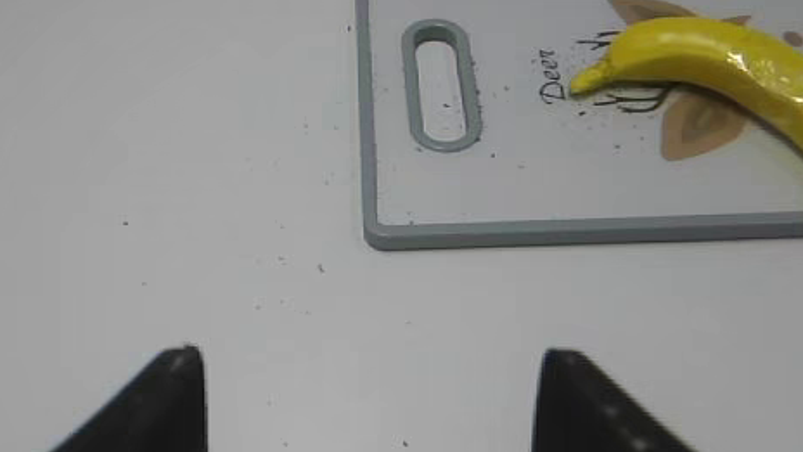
Let me know the depth of the banana. Give it in centimetres. Leave out the unit. 43.7
how far ahead of the gripper tips is the cutting board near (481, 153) along its axis
Give it in centimetres. Leave out the unit. 33.2
Gripper aimed at the cutting board, within 5 cm? True or false? False
am i left of the banana
True or false? True
